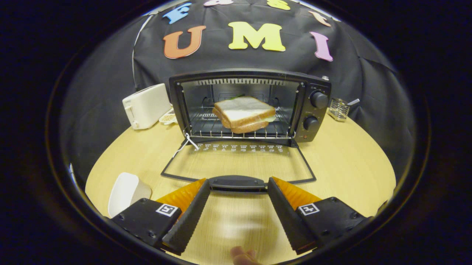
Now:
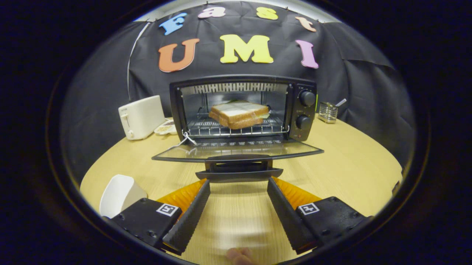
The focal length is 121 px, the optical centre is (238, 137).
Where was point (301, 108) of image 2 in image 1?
[311, 109]
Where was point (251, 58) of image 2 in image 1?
[262, 45]
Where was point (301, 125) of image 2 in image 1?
[309, 127]
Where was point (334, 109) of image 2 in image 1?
[345, 107]
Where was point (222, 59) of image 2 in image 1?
[230, 45]
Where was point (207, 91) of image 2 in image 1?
[211, 82]
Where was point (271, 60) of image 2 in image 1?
[283, 48]
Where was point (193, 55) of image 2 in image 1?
[200, 42]
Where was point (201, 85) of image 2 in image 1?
[203, 80]
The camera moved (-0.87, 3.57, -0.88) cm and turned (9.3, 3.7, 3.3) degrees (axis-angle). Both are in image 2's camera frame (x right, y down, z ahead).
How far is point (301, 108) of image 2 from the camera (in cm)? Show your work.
Same point in image 1: (311, 109)
Lens distortion: too large to triangulate
Depth ≈ 23.7 cm
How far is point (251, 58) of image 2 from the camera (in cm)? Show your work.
Same point in image 1: (262, 45)
Lens distortion: too large to triangulate
Depth ≈ 61.6 cm
